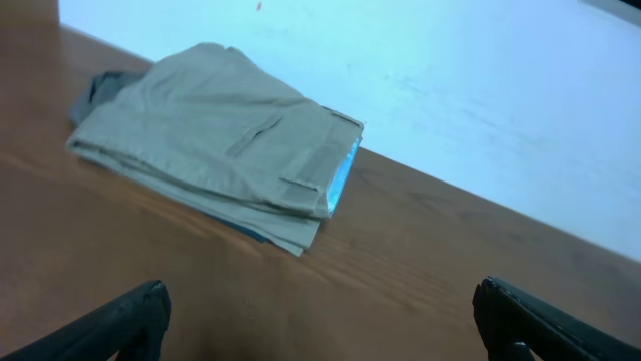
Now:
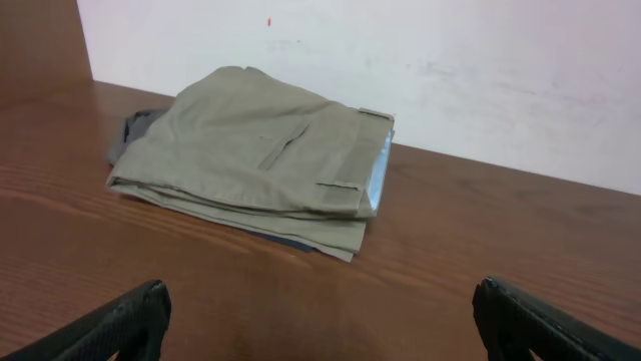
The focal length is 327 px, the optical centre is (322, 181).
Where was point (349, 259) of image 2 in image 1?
[299, 253]
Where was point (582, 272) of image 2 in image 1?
hidden
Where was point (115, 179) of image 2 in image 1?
[77, 141]
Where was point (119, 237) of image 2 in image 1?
[74, 201]
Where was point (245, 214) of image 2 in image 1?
[207, 196]
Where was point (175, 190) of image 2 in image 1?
[140, 162]
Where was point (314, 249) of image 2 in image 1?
[268, 240]
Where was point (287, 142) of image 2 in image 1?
[258, 133]
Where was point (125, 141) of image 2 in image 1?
[91, 102]
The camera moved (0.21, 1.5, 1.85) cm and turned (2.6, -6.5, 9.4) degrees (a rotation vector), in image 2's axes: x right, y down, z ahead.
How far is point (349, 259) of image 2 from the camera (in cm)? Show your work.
Same point in image 1: (299, 253)
Lens distortion: small
Without the rotation = (299, 253) rotated by (-2.6, 6.5, -9.4) degrees = (349, 268)
Shift in y = 268 - 259 = 9 px, too small to triangulate
Depth ≈ 32.9 cm
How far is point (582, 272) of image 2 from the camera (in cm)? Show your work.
Same point in image 1: hidden, so can't triangulate
Depth ≈ 37.9 cm
